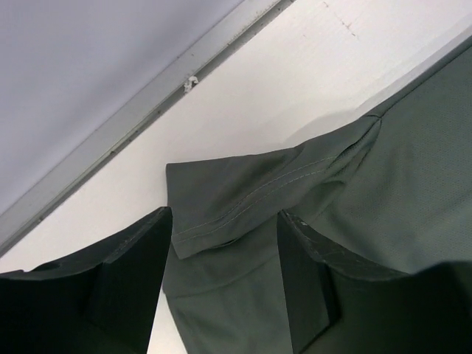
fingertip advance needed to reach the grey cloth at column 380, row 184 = 0.038m
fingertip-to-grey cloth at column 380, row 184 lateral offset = 0.104m right
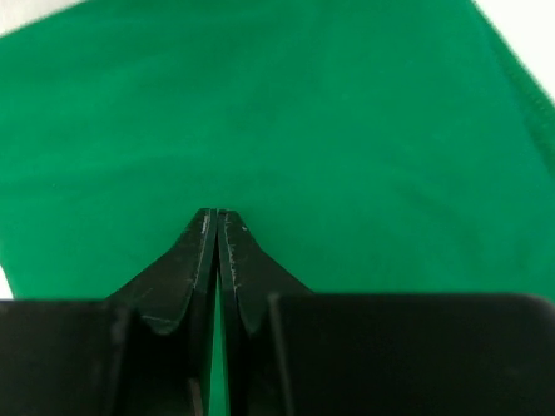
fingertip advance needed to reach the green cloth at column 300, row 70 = 0.037m
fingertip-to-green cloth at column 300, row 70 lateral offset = 0.026m right
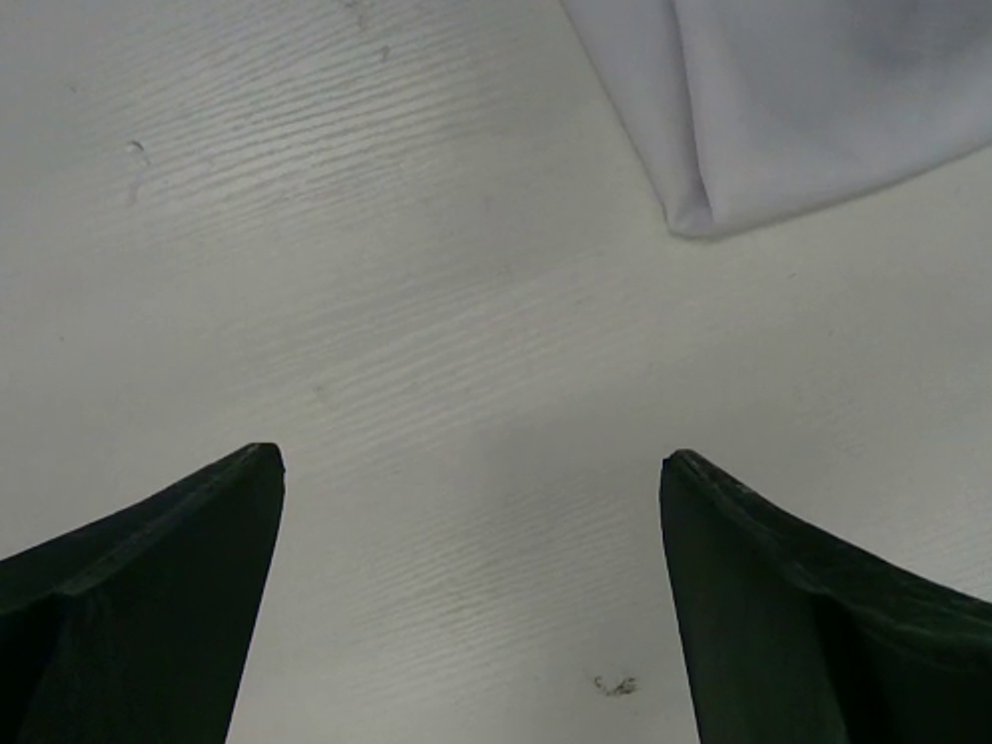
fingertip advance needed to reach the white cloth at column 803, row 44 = 0.183m
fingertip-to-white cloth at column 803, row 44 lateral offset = 0.113m right
